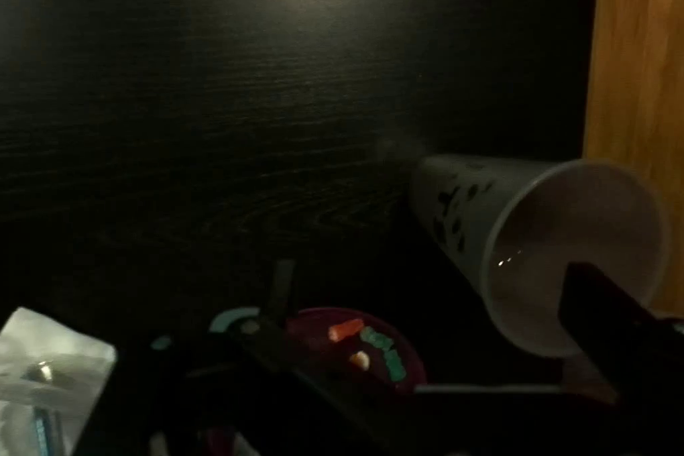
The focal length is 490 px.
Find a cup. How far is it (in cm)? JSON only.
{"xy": [549, 204], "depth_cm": 30.5}
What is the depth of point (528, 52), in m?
0.38
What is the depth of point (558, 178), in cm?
26.7
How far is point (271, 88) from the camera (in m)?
0.35
